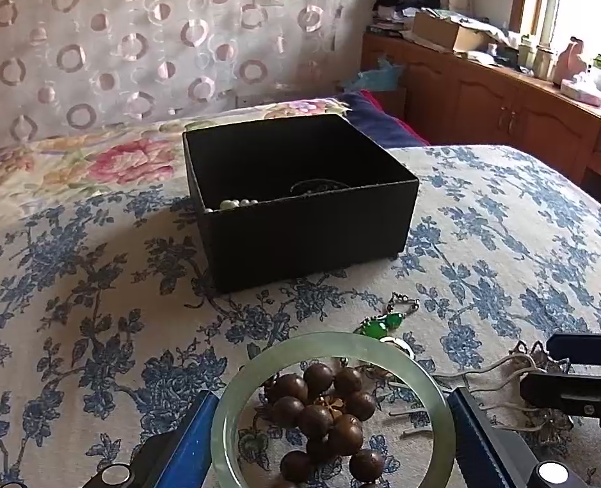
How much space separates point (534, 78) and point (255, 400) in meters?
1.72

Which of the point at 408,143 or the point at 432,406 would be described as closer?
the point at 432,406

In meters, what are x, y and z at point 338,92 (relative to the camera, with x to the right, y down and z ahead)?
(0.200, -0.871, 2.130)

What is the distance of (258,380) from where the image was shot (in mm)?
116

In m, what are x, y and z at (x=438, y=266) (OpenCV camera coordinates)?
(0.092, 0.014, 0.253)

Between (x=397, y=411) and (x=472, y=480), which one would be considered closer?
(x=472, y=480)

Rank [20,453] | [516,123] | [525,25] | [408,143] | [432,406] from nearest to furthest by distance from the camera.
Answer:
[432,406], [20,453], [408,143], [516,123], [525,25]

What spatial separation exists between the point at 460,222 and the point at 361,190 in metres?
0.12

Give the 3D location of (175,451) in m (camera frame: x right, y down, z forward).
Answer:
(-0.031, 0.048, 0.081)

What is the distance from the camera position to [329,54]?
81.85 inches

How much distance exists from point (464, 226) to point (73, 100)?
205.5 cm

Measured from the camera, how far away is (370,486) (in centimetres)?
12.5

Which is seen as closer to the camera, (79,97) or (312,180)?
(312,180)

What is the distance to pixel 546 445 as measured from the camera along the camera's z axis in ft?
0.48

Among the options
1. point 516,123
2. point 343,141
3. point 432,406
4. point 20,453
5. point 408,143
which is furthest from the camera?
point 516,123

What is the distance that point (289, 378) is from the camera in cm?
16.6

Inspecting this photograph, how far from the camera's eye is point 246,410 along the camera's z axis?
16.7 centimetres

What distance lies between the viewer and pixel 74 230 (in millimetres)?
285

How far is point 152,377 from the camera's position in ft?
0.59

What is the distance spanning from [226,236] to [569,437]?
0.684 feet

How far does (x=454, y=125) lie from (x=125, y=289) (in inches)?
67.94

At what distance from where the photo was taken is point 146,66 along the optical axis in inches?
69.92

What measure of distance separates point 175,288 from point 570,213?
1.196 ft
